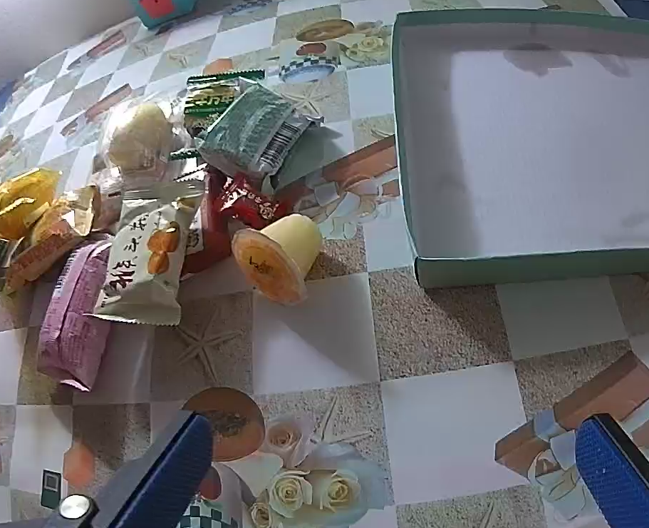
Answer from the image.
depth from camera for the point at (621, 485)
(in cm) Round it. The camera is 7 cm from the point at (621, 485).
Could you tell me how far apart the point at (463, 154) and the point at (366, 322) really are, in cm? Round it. It's about 13 cm.
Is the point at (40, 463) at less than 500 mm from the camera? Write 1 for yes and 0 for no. 1
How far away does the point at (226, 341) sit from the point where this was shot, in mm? 241 mm or so.
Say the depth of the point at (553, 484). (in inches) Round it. About 6 in.
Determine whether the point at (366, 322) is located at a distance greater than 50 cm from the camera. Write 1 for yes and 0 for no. 0
